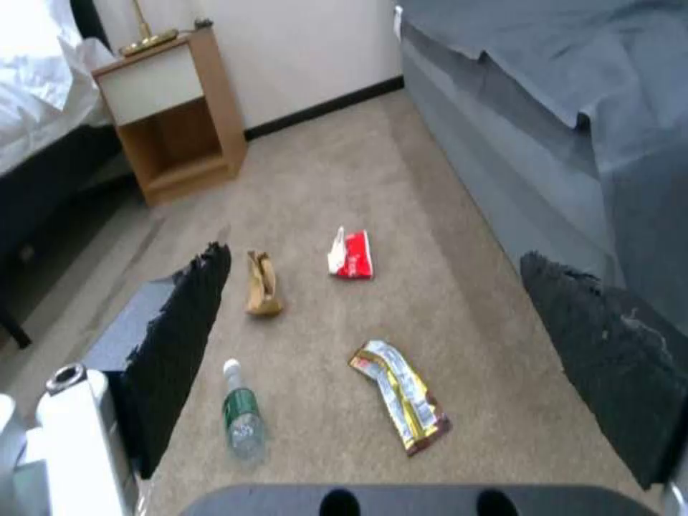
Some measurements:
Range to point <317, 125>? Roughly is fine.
~1.70 m.
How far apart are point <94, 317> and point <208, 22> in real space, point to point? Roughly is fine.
~1.05 m.
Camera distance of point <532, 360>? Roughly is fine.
~0.56 m.
